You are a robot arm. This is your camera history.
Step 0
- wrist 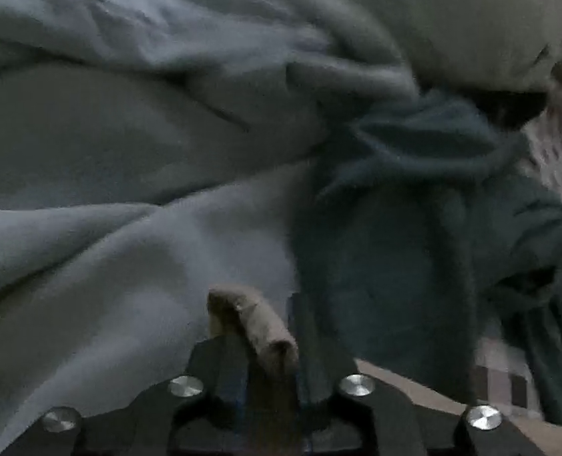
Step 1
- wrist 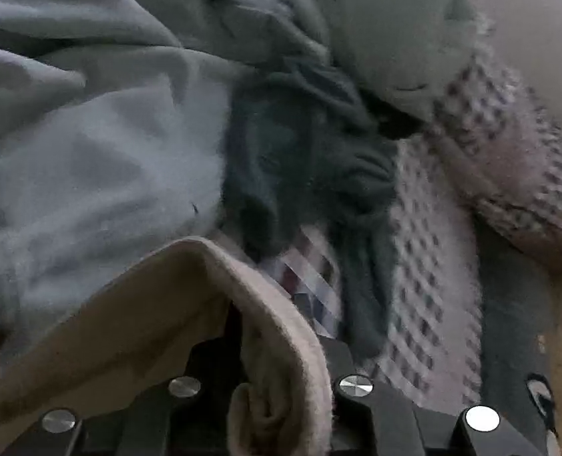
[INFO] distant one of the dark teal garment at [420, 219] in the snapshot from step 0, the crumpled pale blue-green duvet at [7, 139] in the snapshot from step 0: the dark teal garment
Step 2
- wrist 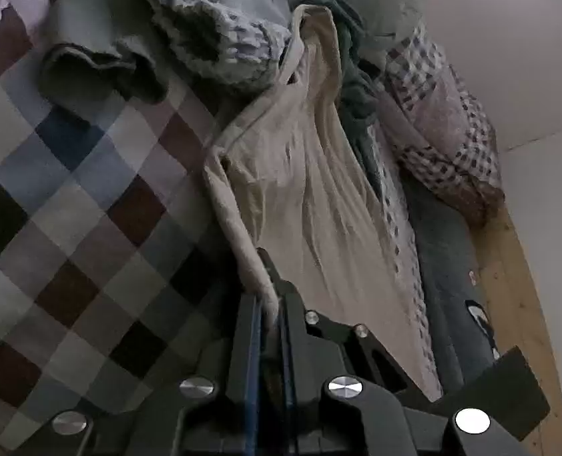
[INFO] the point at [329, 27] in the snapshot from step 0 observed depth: 23.0 cm
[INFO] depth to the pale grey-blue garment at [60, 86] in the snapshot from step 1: 19.4 cm
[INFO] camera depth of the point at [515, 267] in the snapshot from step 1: 110.5 cm
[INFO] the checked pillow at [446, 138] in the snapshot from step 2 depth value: 118.8 cm
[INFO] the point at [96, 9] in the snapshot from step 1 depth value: 19.3 cm
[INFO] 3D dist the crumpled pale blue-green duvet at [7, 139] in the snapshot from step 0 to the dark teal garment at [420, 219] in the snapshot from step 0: 17.5 cm
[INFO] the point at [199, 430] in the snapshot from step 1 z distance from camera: 7.5 cm
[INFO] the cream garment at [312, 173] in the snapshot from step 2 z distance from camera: 32.2 cm
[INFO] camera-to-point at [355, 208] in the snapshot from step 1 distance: 46.5 cm
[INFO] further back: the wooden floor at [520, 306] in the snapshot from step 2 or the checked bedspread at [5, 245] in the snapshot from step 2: the wooden floor
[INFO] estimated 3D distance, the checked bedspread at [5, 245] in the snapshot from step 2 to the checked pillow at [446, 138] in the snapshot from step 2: 125.5 cm
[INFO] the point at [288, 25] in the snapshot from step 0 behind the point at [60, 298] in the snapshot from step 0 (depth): 9.0 cm
